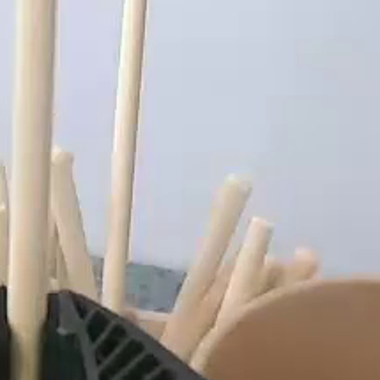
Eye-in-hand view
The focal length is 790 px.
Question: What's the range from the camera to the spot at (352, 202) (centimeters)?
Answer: approximately 45.2 cm

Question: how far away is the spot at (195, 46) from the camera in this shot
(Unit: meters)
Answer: approximately 0.411 m

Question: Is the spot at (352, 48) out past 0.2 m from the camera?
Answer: yes

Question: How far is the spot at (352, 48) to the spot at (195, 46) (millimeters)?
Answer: approximately 77 mm

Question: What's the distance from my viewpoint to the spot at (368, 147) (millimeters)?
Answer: approximately 433 mm

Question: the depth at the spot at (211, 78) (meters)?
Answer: approximately 0.420 m

